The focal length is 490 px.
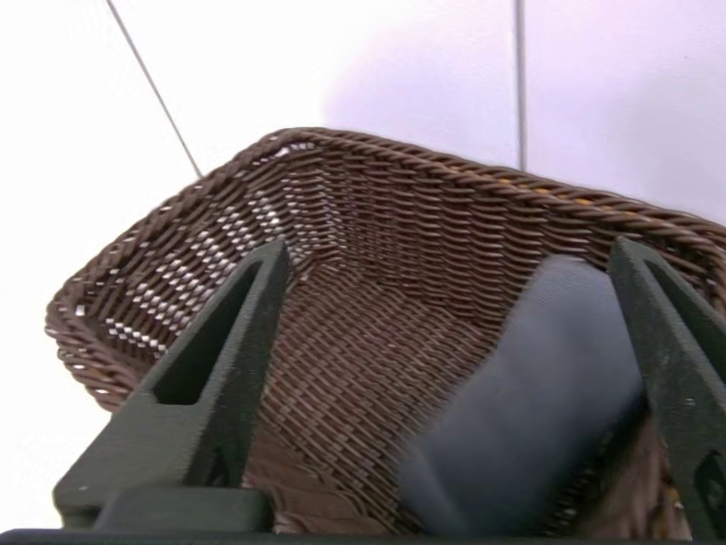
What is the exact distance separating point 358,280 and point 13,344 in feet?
0.932

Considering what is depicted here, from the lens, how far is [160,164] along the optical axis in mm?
532

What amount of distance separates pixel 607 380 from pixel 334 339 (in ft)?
0.559

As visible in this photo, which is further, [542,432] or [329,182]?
[329,182]

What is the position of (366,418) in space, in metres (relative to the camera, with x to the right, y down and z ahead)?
(0.002, 0.081, 0.270)

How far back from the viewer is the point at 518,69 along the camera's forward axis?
210 millimetres

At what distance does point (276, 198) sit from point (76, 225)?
0.269 m

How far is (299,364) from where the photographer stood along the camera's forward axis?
1.018 ft

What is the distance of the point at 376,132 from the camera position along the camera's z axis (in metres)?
0.305

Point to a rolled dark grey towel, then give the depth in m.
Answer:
(544, 378), 0.195 m

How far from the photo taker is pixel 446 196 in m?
0.270

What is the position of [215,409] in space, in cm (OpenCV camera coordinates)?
(-2.2, 2.1, 7.6)

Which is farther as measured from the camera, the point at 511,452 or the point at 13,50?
the point at 13,50

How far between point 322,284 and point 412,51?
6.79 inches

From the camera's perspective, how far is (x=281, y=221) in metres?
0.348

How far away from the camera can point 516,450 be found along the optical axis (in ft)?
0.621

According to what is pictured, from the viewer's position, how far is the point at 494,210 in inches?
9.81

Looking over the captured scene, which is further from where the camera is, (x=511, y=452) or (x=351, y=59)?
(x=351, y=59)
